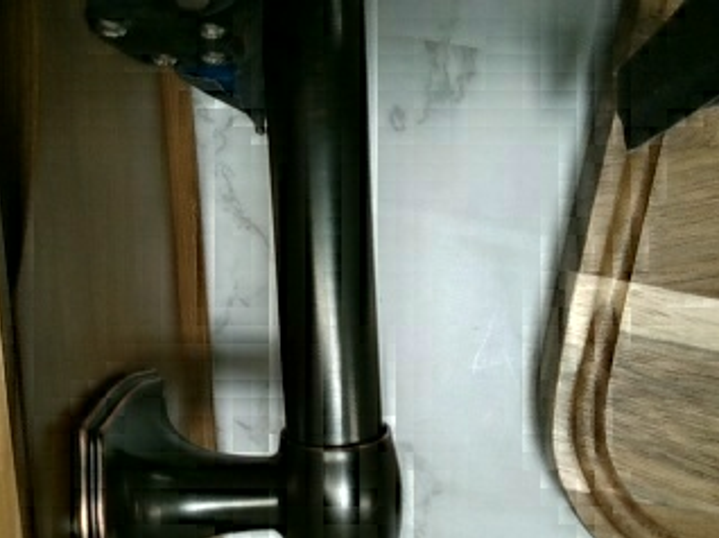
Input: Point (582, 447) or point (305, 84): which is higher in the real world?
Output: point (305, 84)
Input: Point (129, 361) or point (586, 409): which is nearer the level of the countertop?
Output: point (586, 409)
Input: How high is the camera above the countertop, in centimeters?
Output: 22.2
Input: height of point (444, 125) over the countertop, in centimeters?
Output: 0.0
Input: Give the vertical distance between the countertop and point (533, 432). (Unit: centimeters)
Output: 0.0
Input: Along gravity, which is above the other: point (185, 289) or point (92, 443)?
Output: point (92, 443)
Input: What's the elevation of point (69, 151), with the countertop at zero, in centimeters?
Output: 8.9
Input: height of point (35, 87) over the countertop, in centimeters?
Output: 10.2
